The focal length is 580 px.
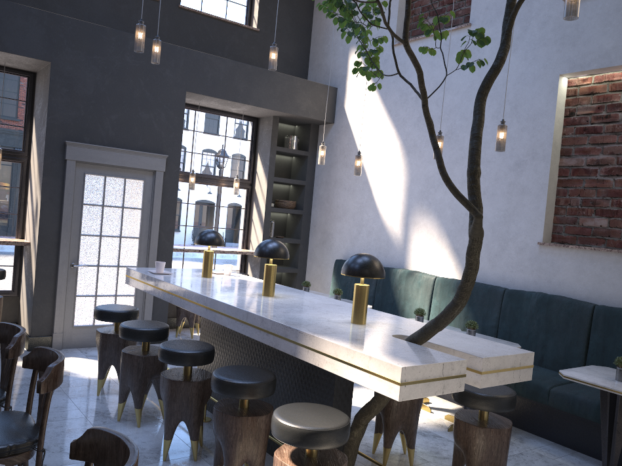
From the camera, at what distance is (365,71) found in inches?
134

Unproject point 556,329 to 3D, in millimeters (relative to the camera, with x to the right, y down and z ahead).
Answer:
(2180, 855, 5171)

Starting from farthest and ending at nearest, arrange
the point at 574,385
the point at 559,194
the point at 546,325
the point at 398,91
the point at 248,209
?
the point at 248,209 > the point at 398,91 > the point at 559,194 > the point at 546,325 > the point at 574,385

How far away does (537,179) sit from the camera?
5616 mm

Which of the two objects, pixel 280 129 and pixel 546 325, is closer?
pixel 546 325

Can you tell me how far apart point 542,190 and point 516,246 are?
60cm

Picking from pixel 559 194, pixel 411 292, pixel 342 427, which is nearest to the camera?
pixel 342 427

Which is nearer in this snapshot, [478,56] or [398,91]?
[478,56]

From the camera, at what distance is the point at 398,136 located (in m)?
7.17

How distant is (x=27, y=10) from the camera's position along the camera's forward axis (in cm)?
580

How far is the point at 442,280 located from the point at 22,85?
5.14 meters

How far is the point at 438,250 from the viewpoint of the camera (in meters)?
6.56

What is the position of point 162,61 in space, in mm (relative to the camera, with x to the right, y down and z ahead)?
(-1699, -1962, 6660)

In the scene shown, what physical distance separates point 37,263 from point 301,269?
3.66 metres

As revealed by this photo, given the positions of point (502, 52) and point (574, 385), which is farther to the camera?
point (574, 385)

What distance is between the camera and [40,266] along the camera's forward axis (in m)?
6.04

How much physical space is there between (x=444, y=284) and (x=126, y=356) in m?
3.45

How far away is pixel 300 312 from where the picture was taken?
366cm

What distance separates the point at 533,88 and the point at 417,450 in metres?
3.62

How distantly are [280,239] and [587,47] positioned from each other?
4513 mm

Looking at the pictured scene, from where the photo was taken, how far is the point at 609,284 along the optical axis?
16.5ft

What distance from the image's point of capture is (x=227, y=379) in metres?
3.15

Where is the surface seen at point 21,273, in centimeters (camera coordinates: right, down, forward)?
(-330, 46, 660)
